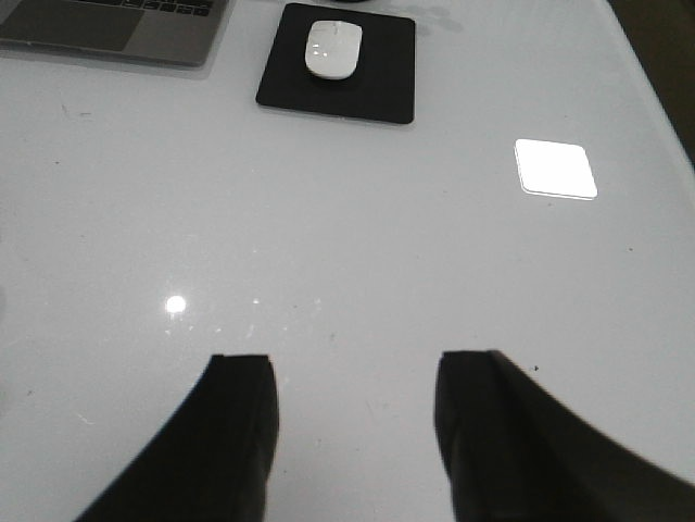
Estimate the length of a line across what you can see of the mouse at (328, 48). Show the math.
Physical span ~ 5.6 cm
Edges: (307, 45), (358, 54)
Apparent span = sqrt((358 - 307)**2 + (54 - 45)**2) = 52 px
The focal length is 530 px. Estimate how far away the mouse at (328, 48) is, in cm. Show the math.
Distance from the camera = focal length * physical span / apparent span = 530 * 5.6 / 52 = 57.1 cm
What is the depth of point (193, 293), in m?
0.403
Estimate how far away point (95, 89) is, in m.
0.534
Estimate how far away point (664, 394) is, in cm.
38.7
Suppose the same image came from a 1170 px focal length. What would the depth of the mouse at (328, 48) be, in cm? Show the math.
Distance from the camera = focal length * physical span / apparent span = 1170 * 5.6 / 52 = 126.0 cm
